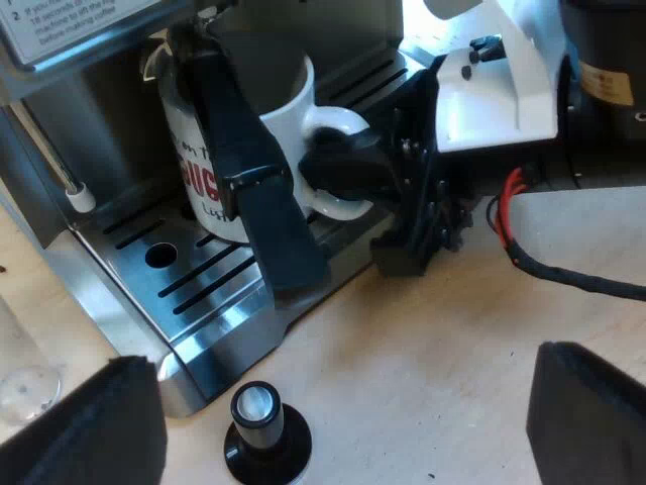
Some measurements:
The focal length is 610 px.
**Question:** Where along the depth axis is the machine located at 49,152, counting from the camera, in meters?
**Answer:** 0.322m.

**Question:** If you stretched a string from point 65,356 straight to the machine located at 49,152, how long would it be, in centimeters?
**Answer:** 13.9cm.

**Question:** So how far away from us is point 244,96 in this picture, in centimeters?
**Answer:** 24.2cm.

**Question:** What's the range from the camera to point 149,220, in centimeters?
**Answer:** 38.6cm.

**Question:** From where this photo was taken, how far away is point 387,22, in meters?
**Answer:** 0.471m.

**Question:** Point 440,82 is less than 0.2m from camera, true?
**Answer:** Nope.

